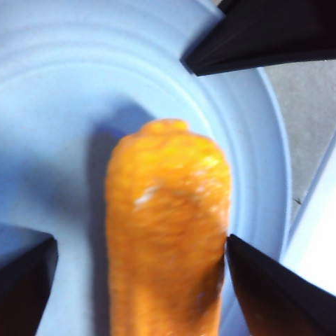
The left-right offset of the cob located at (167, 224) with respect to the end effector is 0.7 centimetres to the right.
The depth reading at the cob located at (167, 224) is 10.8 centimetres.
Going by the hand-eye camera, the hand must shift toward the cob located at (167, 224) up.
